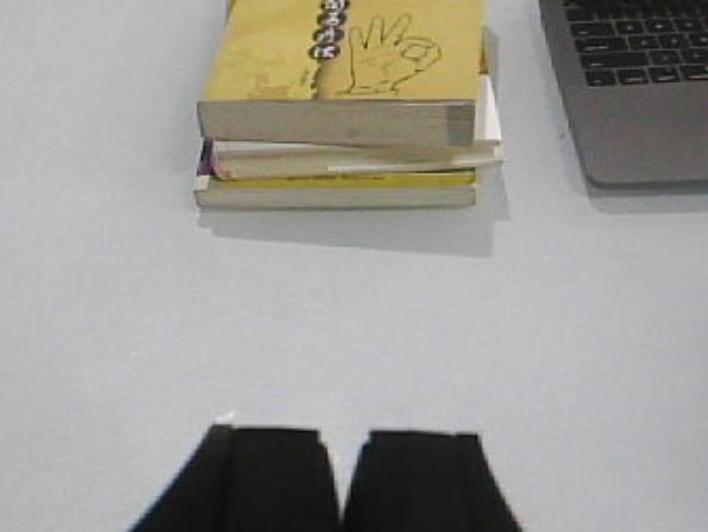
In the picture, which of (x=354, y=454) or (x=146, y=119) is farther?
(x=146, y=119)

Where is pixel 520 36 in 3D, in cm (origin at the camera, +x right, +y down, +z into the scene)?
(11.0, -15.2, 69.0)

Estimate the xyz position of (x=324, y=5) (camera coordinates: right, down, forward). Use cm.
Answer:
(-1.7, -15.1, 60.1)

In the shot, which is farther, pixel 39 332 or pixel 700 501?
pixel 39 332

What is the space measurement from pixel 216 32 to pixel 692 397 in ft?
1.335

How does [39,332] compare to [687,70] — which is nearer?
[39,332]

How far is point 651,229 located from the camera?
54.8 cm

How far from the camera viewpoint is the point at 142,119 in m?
0.637

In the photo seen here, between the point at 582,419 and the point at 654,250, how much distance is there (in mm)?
121

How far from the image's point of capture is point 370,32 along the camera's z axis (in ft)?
1.882

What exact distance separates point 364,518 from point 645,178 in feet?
1.637

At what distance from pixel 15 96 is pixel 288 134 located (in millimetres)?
217

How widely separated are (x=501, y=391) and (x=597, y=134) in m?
0.194

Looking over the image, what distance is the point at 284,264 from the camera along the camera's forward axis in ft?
1.765

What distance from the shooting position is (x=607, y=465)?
0.442 m

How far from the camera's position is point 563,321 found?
50.3 cm

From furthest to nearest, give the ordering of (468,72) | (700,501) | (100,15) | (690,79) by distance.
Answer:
(100,15) > (690,79) > (468,72) > (700,501)

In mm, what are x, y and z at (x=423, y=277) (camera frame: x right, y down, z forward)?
(36, 6, 528)

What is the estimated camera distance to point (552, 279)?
52.4 cm

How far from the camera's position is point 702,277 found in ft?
1.710

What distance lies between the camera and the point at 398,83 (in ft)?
1.756

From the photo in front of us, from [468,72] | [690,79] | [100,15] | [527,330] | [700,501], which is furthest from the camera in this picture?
[100,15]

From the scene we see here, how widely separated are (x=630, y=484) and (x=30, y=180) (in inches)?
14.60
